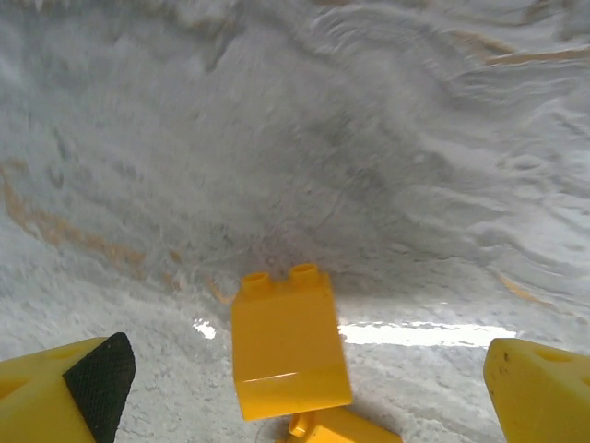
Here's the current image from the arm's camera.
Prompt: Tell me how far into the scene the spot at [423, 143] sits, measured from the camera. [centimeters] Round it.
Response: 12

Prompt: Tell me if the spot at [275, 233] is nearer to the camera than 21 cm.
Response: Yes.

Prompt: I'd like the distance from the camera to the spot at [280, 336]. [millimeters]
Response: 105

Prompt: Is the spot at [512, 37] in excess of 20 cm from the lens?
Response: No.

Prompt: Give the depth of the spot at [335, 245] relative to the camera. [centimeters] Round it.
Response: 12

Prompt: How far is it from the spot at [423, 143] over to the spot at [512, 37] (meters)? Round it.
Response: 0.04

